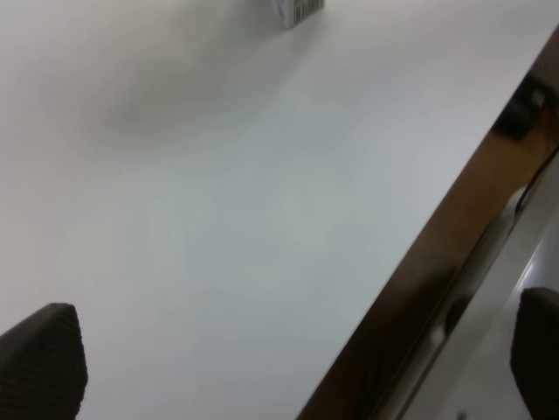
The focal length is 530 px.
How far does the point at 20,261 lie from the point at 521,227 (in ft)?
1.631

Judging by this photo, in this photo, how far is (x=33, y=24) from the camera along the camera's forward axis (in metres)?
0.443

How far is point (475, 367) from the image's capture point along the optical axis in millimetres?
520

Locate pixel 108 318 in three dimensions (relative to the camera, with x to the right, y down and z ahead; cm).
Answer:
(-11.6, 7.2, 36.0)

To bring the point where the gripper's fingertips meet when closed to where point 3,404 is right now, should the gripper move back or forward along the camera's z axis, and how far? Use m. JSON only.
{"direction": "back", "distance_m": 0.030}

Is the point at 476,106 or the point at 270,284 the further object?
the point at 476,106

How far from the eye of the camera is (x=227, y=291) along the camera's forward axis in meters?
0.368

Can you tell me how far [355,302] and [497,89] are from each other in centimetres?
21.0

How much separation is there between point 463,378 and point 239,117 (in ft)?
1.081

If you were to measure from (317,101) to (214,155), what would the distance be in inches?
3.66

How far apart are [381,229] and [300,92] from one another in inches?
5.07

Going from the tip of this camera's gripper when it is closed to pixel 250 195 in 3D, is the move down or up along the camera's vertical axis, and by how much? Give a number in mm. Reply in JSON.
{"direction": "up", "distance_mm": 39}

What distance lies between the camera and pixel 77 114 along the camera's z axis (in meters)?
0.415

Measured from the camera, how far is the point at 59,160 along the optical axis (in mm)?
401

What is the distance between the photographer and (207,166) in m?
0.402

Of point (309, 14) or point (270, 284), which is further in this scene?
point (309, 14)

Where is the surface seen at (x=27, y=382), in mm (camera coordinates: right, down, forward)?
(-46, 31, 97)

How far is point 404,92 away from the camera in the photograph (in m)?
0.427

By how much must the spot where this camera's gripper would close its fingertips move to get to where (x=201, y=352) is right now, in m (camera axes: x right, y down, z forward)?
(-0.057, 0.065, 0.234)

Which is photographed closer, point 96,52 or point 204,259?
point 204,259

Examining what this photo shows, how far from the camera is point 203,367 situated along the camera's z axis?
0.350 m

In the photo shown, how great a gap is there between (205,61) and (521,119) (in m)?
1.109

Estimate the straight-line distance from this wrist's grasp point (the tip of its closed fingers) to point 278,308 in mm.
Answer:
248

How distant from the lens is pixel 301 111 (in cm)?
42.0

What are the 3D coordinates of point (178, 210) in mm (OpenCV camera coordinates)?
(-75, -1, 389)
